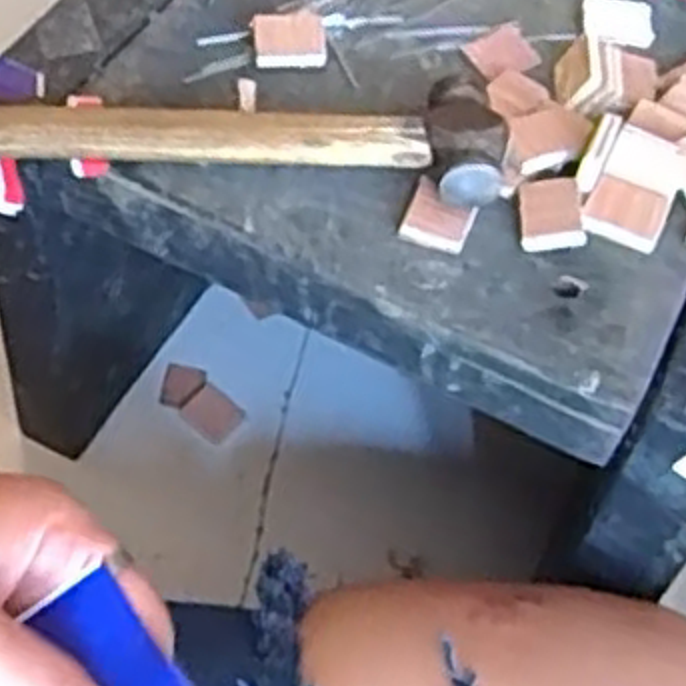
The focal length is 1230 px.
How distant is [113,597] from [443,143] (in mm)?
174

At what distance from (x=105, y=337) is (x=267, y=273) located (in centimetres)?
16.3

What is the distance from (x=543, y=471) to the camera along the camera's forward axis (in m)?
0.573

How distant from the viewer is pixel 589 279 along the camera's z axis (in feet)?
1.262

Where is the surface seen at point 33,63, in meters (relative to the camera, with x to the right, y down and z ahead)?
(-0.106, -0.096, 0.412)

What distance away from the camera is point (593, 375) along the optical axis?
35.9 cm

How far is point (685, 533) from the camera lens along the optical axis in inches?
15.24

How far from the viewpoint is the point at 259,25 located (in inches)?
16.77

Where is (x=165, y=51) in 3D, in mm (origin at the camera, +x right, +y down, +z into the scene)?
(-62, -102, 424)

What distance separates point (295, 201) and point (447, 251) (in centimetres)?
5.1

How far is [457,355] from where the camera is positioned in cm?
37.4

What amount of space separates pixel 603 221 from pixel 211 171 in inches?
4.91

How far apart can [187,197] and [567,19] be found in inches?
6.66

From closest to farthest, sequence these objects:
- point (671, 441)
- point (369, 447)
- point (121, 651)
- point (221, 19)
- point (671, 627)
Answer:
point (121, 651), point (671, 441), point (671, 627), point (221, 19), point (369, 447)

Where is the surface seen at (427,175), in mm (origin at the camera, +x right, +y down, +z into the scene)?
(26, -53, 387)

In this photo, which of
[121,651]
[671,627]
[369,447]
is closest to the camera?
[121,651]

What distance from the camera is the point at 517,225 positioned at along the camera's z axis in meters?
0.394

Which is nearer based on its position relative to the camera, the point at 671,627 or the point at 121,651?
the point at 121,651

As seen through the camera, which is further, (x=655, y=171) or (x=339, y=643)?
(x=655, y=171)

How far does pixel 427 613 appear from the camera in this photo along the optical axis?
1.231ft

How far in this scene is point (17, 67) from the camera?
40.5cm

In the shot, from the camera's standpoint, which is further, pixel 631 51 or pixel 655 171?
pixel 631 51

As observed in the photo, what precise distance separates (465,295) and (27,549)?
0.153 meters
